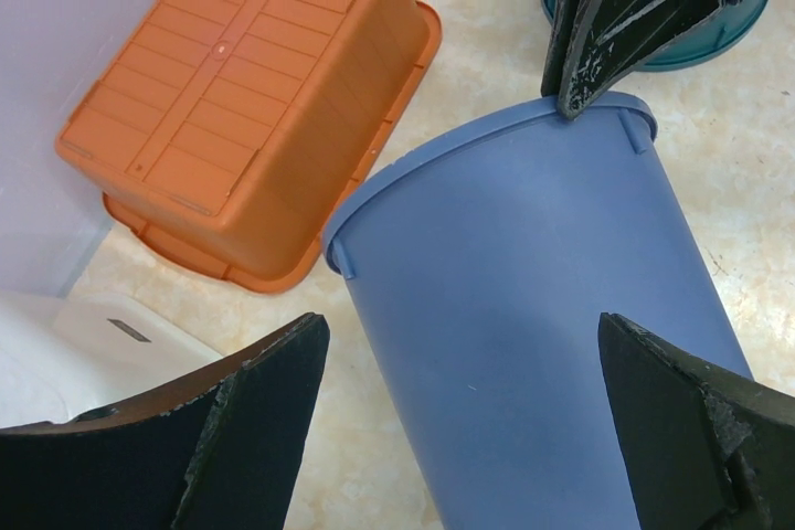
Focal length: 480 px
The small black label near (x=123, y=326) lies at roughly 44.0 cm from the camera.
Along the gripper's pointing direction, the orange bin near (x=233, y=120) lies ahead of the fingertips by 29.3 cm.
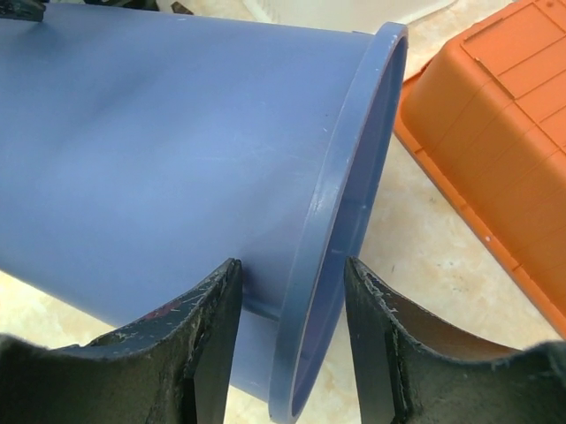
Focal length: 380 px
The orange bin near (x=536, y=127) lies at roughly 29.8 cm from the camera.
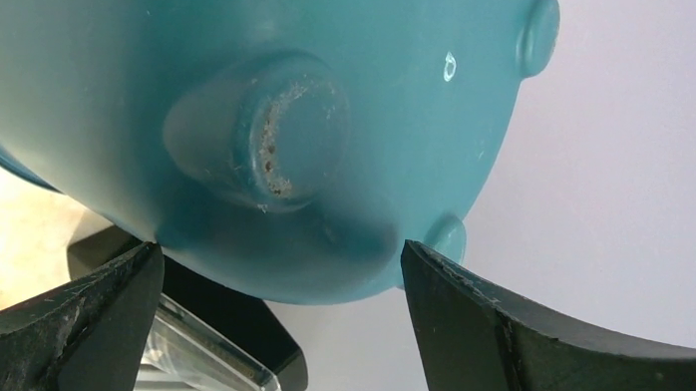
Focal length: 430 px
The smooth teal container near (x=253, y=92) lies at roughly 9.9 cm from the camera.
